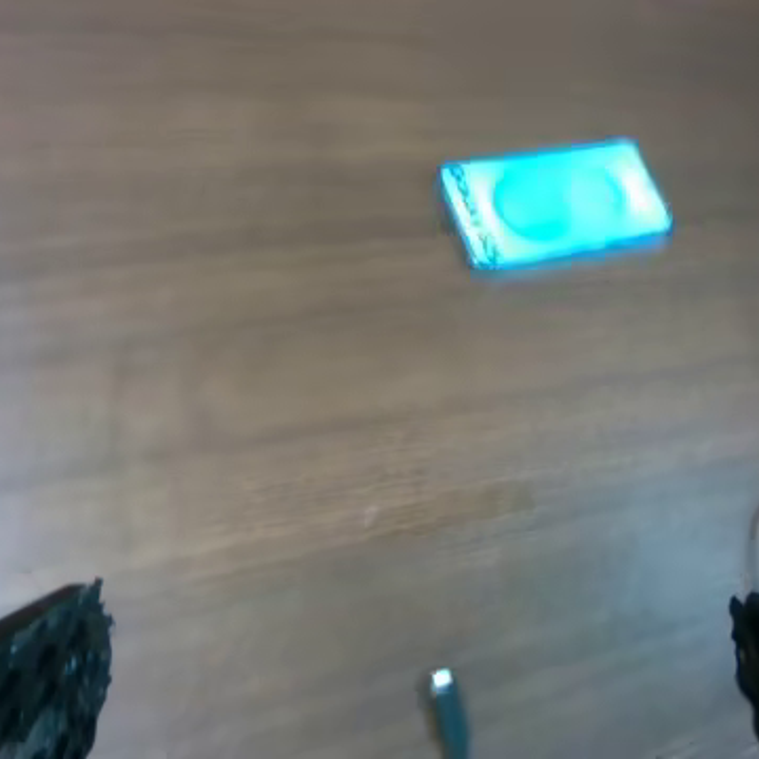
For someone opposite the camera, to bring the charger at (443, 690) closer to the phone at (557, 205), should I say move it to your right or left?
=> left
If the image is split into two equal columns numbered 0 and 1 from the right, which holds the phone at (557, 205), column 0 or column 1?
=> column 0
